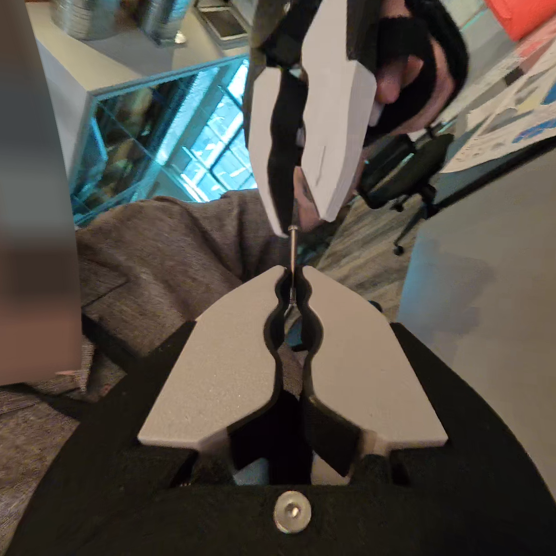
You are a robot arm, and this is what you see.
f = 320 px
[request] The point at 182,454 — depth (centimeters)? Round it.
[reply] 6
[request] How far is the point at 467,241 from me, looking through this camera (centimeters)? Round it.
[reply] 40
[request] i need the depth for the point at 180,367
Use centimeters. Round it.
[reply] 8
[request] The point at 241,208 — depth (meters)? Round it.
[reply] 0.46
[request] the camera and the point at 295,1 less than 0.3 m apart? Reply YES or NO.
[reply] YES
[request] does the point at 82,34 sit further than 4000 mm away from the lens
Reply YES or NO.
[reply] NO
